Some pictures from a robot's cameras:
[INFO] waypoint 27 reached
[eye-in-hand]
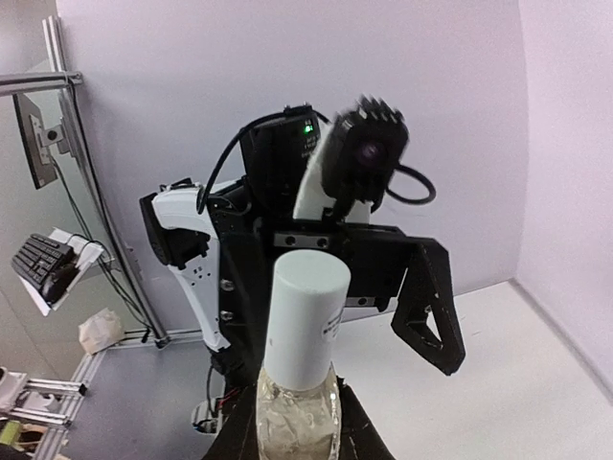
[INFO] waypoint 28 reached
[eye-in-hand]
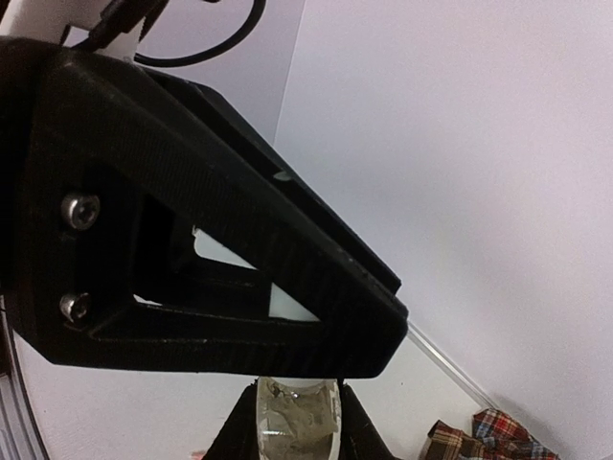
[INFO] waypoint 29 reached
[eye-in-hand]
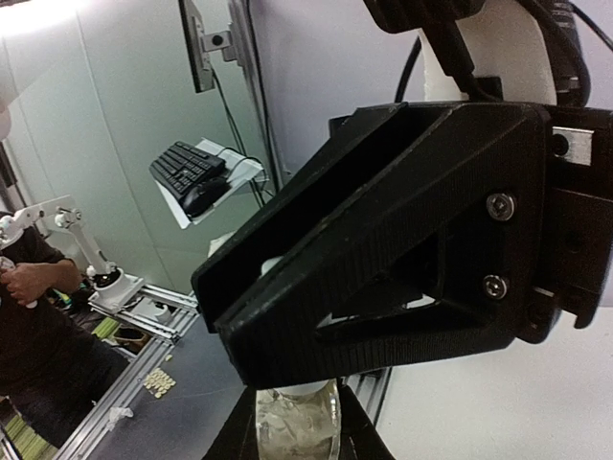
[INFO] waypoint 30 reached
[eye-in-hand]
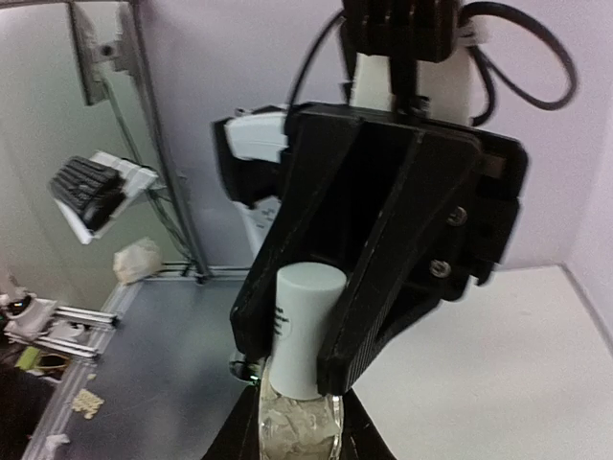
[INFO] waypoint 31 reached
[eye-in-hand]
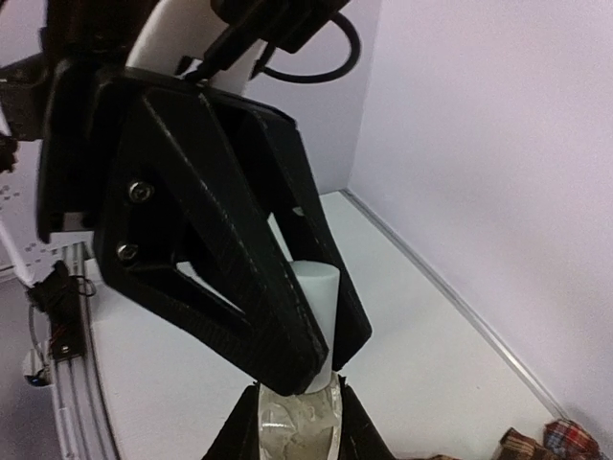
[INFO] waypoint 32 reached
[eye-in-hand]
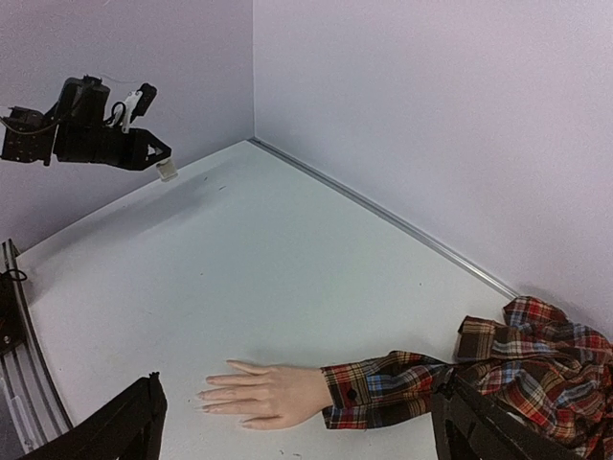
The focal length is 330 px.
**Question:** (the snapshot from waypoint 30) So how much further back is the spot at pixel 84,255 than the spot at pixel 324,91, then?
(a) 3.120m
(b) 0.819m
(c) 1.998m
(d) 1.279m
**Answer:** (b)

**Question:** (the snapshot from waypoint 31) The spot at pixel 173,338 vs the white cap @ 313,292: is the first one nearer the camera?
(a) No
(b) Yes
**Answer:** (a)

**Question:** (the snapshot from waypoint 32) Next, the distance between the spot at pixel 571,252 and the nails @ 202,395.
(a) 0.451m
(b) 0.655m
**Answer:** (b)

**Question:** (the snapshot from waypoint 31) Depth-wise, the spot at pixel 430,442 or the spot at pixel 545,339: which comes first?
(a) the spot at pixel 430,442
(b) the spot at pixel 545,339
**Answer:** (a)

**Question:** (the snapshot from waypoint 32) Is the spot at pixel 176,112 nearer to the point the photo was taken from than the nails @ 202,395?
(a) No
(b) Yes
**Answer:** (a)

